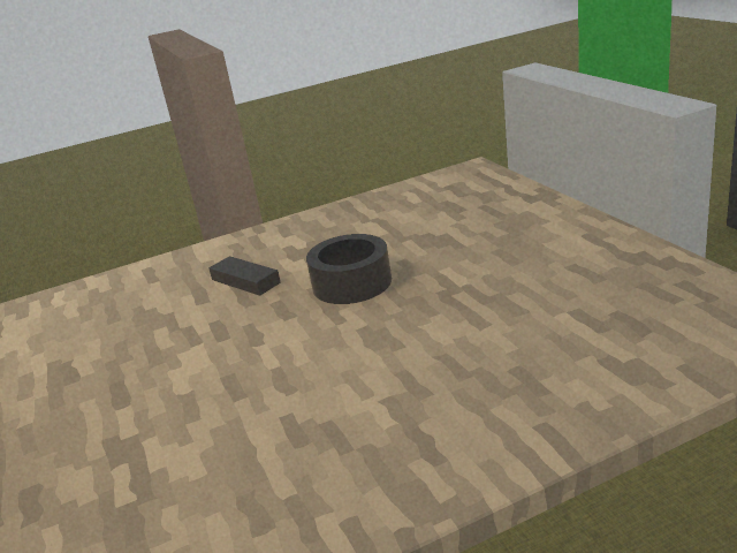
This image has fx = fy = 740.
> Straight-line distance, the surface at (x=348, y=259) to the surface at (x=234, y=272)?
around 15.9cm
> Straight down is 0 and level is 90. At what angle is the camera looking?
around 62 deg
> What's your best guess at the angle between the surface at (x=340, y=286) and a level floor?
around 90 deg
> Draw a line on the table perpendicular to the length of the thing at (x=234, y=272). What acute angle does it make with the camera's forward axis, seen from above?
around 40 deg
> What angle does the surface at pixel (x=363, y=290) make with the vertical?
around 0 deg
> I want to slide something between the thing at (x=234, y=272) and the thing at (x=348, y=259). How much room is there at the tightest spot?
around 5.0cm
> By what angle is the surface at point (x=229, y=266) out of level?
around 1 deg
